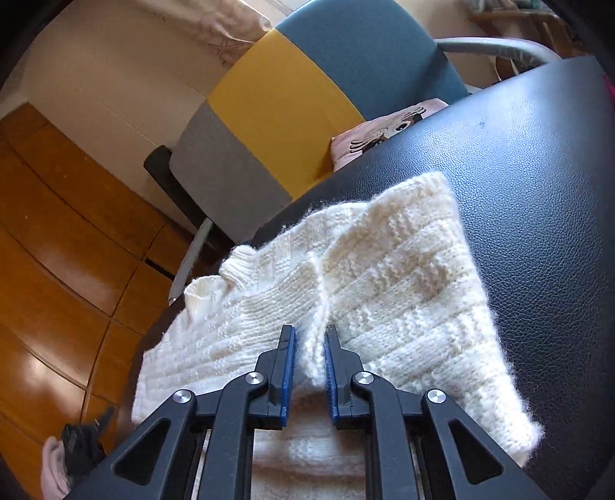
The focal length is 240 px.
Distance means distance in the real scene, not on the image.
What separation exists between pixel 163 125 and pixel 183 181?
0.414 meters

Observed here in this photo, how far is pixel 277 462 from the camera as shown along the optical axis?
0.098 m

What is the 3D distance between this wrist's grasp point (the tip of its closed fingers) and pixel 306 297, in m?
0.023

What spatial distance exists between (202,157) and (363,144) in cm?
65.6

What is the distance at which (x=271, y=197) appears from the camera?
90.6cm

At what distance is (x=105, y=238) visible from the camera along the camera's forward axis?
3.421 feet

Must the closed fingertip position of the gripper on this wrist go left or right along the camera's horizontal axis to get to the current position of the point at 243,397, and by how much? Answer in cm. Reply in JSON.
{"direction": "left", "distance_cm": 2.1}

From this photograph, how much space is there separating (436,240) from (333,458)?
11.0cm

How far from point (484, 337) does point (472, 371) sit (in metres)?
0.015

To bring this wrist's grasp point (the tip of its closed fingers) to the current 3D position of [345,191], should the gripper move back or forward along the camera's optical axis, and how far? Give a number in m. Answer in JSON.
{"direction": "forward", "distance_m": 0.116}

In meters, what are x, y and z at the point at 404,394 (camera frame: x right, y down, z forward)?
(0.035, 0.044, 0.072)

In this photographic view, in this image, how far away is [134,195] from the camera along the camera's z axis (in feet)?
4.213

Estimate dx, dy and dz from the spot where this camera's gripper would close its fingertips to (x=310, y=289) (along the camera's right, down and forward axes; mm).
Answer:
(2, -25, 11)

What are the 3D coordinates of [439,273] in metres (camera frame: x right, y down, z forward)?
(0.059, 0.001, 0.093)

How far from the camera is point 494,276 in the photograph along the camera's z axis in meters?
0.094

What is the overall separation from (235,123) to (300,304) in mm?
844

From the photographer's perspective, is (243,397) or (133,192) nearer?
(243,397)

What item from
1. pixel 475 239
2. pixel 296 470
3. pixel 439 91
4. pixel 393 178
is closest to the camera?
pixel 296 470

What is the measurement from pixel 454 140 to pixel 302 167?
69.9 centimetres

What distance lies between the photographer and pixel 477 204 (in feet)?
0.393

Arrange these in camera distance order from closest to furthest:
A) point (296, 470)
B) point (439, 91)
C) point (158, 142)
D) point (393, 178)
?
point (296, 470) → point (393, 178) → point (439, 91) → point (158, 142)

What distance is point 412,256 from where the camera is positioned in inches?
4.11

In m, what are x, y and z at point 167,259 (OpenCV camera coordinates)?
(-0.889, -0.072, 1.357)

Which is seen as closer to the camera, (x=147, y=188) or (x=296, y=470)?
(x=296, y=470)

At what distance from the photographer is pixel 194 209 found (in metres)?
1.127

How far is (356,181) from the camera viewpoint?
9.48 inches

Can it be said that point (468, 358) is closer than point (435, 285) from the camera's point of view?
Yes
